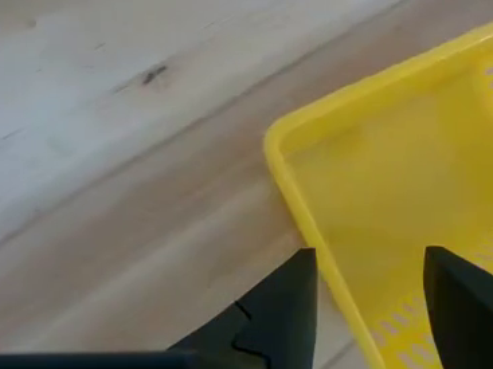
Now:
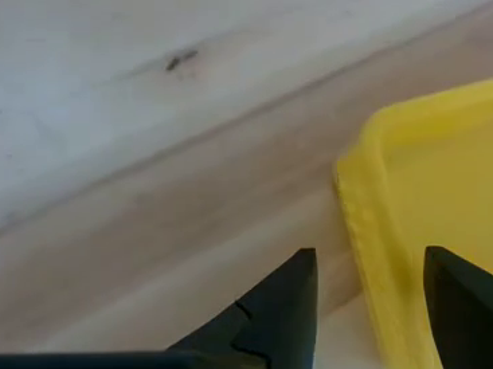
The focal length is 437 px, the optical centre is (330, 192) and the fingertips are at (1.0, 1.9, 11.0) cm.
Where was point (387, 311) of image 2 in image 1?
[334, 273]
